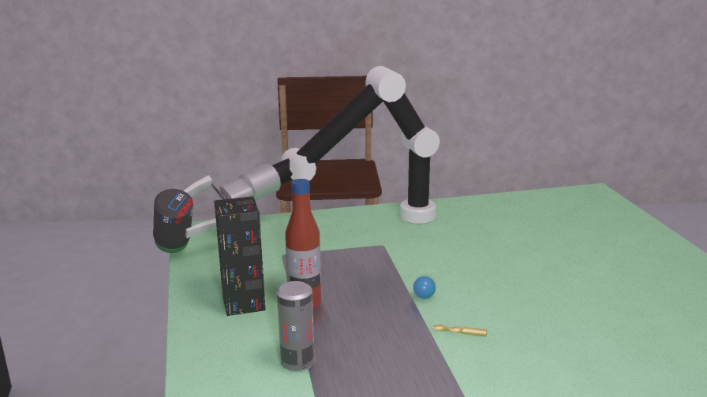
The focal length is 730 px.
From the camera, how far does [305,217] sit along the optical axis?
48.62 inches

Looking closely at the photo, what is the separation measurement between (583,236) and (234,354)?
803 mm

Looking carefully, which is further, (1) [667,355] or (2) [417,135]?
(2) [417,135]

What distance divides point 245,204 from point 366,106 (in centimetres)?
39.3

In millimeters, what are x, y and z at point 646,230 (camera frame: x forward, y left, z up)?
(1584, -637, -69)

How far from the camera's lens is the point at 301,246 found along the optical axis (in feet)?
4.071

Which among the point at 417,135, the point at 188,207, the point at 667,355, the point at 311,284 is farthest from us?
the point at 417,135

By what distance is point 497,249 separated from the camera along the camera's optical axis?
4.940ft

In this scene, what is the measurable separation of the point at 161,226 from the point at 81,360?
1.563m

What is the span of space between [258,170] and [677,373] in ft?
2.867

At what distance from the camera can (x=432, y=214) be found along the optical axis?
5.332 feet

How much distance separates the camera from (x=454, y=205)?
172.1 cm

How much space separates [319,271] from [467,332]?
0.904ft

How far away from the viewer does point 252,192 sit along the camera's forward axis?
59.57 inches

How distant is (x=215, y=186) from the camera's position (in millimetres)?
1510

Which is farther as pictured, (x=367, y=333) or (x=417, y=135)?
(x=417, y=135)

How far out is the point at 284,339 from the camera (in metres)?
1.099

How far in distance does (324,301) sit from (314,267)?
84 millimetres

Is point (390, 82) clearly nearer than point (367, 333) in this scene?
No

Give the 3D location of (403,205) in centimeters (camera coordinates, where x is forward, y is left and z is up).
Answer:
(163.1, -11.2, -1.7)

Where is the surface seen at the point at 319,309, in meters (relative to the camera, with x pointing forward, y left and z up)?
(1.289, 0.059, -0.196)

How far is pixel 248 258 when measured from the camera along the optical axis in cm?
124.3

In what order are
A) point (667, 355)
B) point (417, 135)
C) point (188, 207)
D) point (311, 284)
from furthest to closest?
1. point (417, 135)
2. point (188, 207)
3. point (311, 284)
4. point (667, 355)
